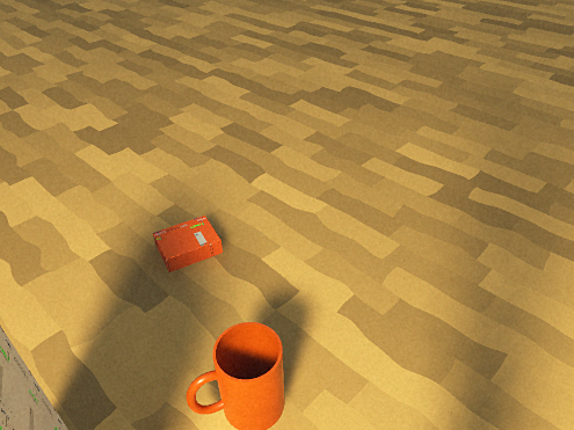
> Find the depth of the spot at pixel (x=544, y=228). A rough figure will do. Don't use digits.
seventy-nine centimetres
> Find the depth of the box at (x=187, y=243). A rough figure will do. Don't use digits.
seventy-three centimetres
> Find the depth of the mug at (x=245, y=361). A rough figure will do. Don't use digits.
fifty-six centimetres
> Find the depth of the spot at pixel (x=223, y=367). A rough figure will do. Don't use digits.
fifty-four centimetres
